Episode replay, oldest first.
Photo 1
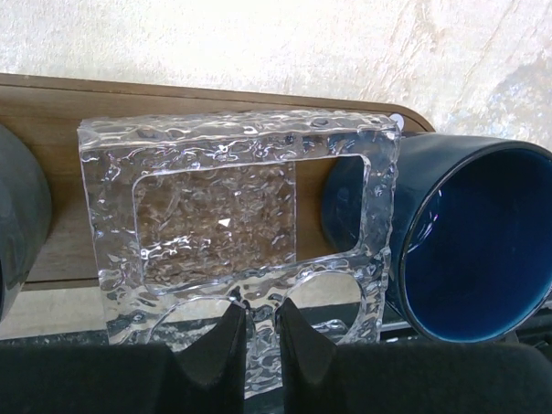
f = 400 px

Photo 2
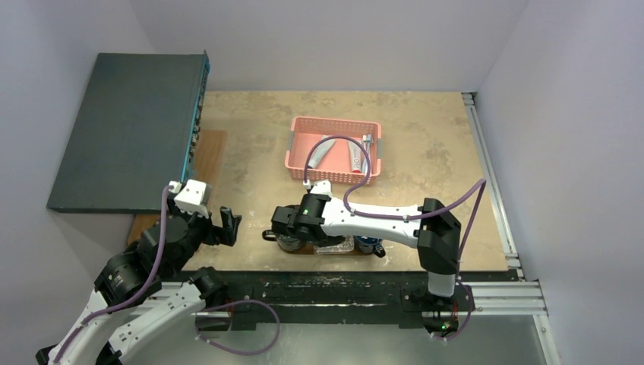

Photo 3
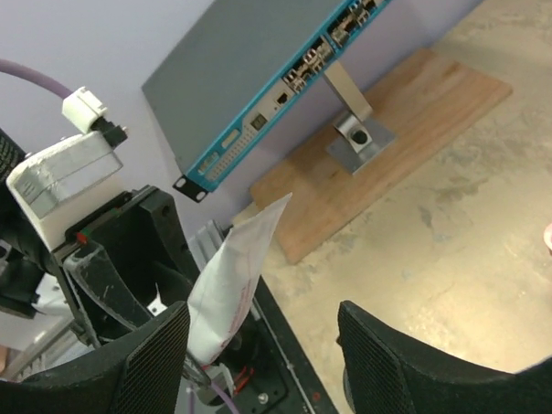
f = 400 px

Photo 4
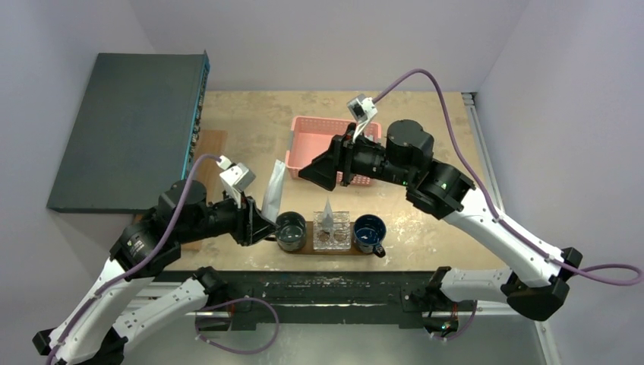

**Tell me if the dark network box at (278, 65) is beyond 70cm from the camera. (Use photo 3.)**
No

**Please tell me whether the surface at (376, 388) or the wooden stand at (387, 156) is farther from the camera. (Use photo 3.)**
The wooden stand at (387, 156) is more distant.

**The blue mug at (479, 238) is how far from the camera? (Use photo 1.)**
I'd estimate 20.9cm.

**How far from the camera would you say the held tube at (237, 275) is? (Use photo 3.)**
Close to 21.3cm.

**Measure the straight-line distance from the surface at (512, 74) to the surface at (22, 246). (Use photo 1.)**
The distance is about 30.8cm.

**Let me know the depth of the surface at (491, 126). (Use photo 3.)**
Maybe 60.1cm.

